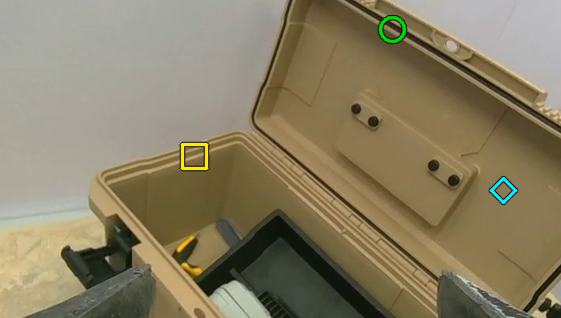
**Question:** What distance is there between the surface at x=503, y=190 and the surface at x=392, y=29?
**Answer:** 21.2 centimeters

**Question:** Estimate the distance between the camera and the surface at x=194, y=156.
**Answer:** 63.3 centimeters

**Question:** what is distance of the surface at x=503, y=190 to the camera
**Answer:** 48.5 centimeters

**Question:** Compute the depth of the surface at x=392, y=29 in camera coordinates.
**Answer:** 51.1 centimeters

